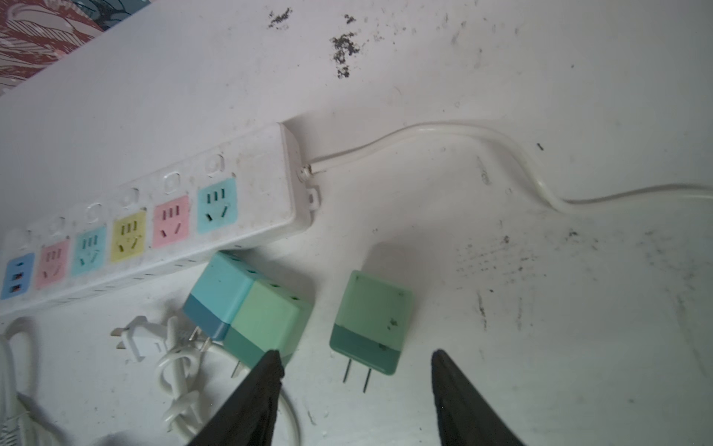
From the wrist camera's view, if the gripper slides left, is it moving toward or away from the power strip at 266,169?
Toward.
Would shifting the gripper slightly rightward, as seen by the camera, bring it nearer to the power strip at 266,169?
No.
